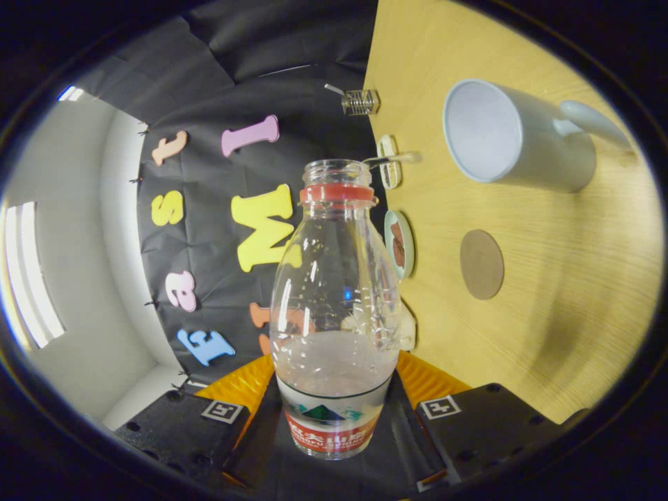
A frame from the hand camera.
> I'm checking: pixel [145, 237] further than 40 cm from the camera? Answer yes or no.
yes
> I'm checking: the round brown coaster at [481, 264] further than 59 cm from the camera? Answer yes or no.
no
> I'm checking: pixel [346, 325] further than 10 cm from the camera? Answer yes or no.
no
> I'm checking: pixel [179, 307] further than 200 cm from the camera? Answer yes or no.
no
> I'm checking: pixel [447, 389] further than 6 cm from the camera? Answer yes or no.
yes
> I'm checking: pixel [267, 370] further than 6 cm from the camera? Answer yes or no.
yes
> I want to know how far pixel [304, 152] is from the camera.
81.1 cm
